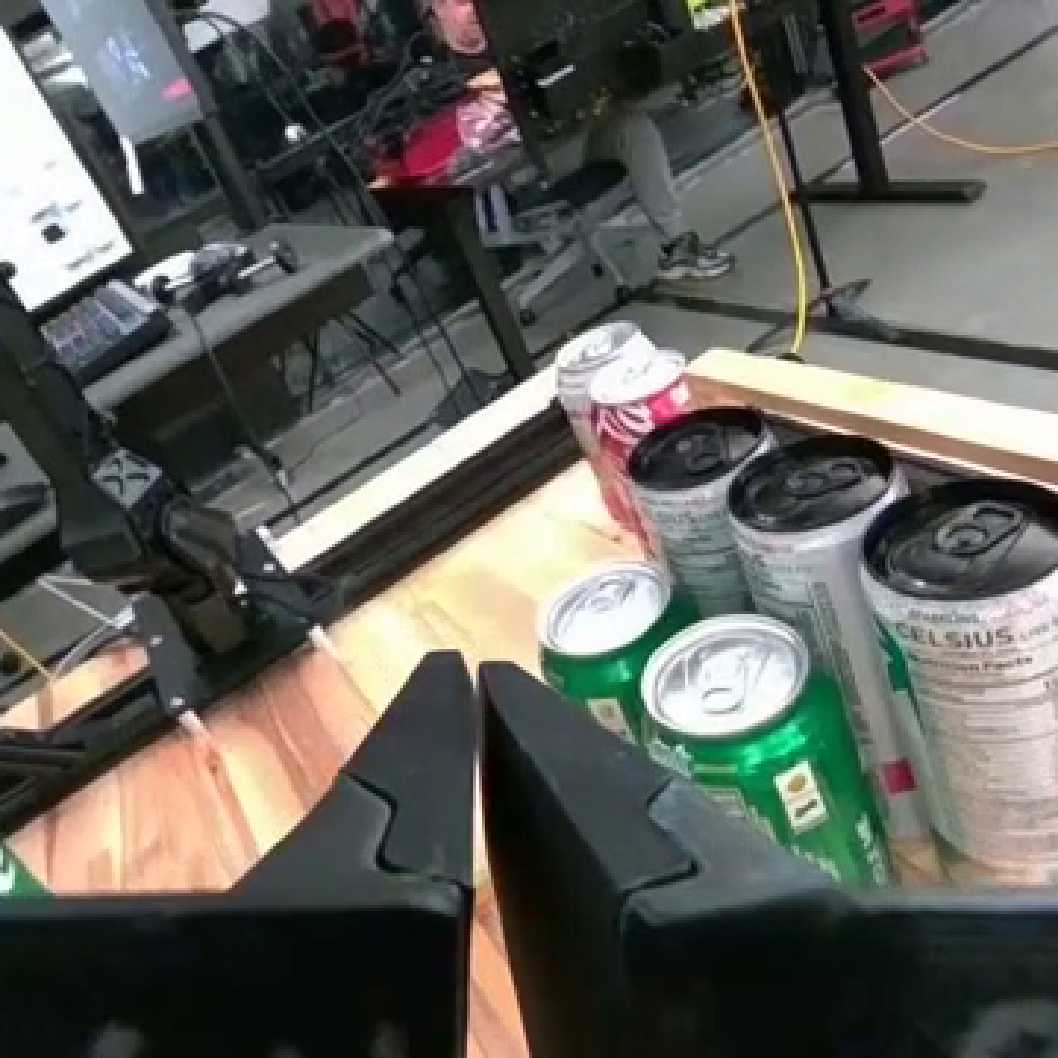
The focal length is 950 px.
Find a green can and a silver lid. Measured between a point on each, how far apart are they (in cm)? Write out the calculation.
Green can: at (615, 612), depth: about 35.7 cm
Silver lid: at (727, 674), depth: about 30.7 cm
Gap across the image: about 3.0 cm
Depth gap = 35.7 - 30.7 = 5.0 cm
Straight-line distance = sqrt(gap across the image^2 + depth gap^2) = sqrt(3.0^2 + 5.0^2) = 5.8 cm
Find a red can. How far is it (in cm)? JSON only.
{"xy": [636, 392], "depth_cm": 51.1}
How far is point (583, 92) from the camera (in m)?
2.217
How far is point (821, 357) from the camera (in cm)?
237.9
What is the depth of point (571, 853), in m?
0.068
